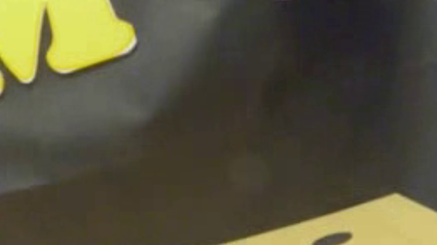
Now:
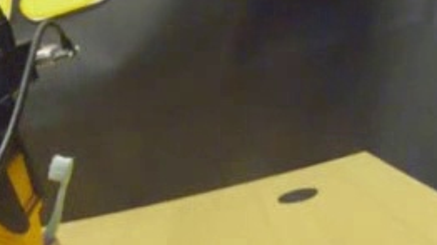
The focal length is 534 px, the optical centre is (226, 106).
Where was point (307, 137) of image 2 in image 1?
[339, 182]
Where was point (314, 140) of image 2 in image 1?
[346, 185]
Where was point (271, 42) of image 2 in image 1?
[300, 86]
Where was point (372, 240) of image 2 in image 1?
out of view
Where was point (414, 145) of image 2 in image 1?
out of view
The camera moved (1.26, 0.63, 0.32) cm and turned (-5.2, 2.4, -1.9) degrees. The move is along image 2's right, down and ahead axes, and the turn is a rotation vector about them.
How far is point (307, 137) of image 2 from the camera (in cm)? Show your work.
In image 1: (339, 182)
Lens distortion: too large to triangulate
Depth by eye ≈ 77.8 cm
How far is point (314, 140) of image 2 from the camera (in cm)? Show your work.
In image 1: (346, 185)
Lens distortion: too large to triangulate
Depth by eye ≈ 77.8 cm
